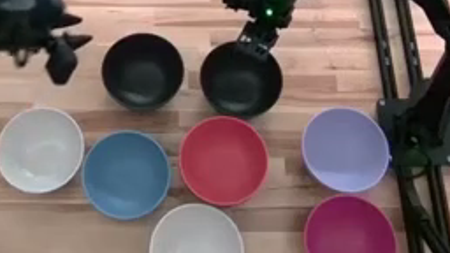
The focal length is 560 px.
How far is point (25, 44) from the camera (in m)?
0.878
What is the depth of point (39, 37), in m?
0.887
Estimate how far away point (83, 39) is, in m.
0.946
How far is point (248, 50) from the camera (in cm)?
91.3
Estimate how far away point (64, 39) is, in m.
0.900
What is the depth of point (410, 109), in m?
0.911
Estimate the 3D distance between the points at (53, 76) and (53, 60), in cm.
2.5
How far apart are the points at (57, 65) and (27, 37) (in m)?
0.064
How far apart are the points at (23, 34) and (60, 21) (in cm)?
11.2
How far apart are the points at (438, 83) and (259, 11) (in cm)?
28.9
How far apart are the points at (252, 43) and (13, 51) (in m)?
0.385
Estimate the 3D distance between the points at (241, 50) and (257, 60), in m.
0.031
